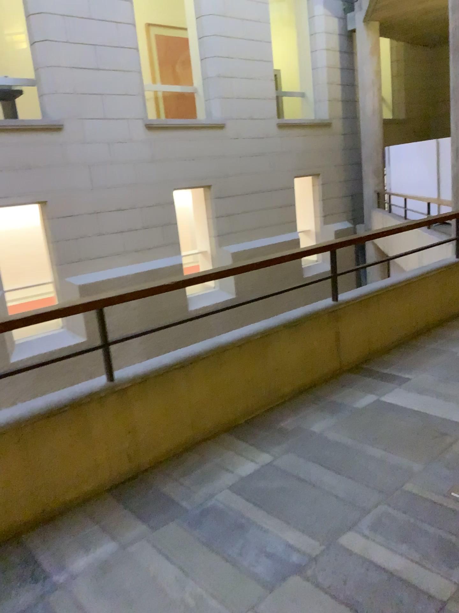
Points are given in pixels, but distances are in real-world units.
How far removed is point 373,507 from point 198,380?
1153mm

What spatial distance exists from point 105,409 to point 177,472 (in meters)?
0.49

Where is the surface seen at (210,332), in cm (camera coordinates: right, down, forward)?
(-11, 21, 319)

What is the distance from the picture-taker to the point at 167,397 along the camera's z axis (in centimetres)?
276

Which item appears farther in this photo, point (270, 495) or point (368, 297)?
point (368, 297)

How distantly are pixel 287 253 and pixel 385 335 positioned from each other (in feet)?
4.18

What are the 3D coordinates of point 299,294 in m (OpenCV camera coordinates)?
(0.52, -0.04, 3.74)

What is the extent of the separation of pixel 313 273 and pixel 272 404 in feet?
3.36

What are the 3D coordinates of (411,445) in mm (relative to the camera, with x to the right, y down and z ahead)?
(930, 740, 2594)

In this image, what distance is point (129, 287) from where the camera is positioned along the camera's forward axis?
2.66 meters

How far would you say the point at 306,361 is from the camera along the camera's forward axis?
3.51m

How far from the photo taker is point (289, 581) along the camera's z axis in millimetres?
1797

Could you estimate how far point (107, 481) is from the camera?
2537mm

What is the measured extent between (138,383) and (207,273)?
74 centimetres

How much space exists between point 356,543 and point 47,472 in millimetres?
1382

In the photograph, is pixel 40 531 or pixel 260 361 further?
pixel 260 361

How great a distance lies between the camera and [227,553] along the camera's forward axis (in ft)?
6.49

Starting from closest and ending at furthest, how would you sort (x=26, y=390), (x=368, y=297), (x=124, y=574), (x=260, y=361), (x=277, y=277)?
(x=124, y=574) < (x=26, y=390) < (x=260, y=361) < (x=277, y=277) < (x=368, y=297)

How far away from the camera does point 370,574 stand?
1.79 m

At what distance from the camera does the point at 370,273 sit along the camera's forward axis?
4512 millimetres

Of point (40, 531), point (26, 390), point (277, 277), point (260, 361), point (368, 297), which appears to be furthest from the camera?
point (368, 297)

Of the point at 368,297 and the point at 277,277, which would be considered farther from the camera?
the point at 368,297

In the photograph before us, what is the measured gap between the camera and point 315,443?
2.73m
